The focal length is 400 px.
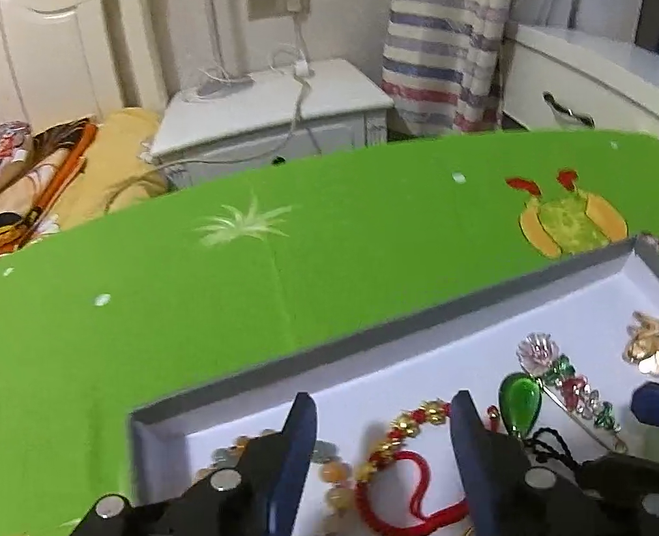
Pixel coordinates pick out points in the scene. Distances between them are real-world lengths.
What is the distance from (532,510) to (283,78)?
1.087m

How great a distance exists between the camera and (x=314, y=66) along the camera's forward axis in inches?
41.01

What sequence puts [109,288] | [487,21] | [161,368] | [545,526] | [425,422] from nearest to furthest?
[545,526] < [425,422] < [161,368] < [109,288] < [487,21]

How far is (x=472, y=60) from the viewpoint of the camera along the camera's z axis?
66.9 centimetres

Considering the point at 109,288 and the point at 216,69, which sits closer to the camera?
the point at 109,288

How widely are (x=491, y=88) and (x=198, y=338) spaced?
0.751 metres

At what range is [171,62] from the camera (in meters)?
0.987

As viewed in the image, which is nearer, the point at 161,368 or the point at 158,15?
the point at 161,368

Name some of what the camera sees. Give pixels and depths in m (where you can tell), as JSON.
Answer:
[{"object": "amber bead bracelet", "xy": [335, 480]}, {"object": "striped curtain", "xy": [444, 38], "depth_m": 0.772}, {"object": "green cloth", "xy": [190, 299], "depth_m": 0.232}, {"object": "white nightstand", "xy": [268, 117], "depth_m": 0.794}]

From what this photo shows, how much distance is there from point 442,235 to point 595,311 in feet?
0.352

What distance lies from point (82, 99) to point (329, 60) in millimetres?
735

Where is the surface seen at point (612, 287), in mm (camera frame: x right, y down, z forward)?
(171, 8, 201)

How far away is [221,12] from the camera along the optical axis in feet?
3.055

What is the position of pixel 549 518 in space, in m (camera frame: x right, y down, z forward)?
(0.041, 0.048, 0.057)

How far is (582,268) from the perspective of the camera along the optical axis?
190 mm

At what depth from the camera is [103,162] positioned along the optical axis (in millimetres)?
788

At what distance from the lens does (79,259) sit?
0.274 meters

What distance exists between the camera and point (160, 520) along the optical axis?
0.233ft
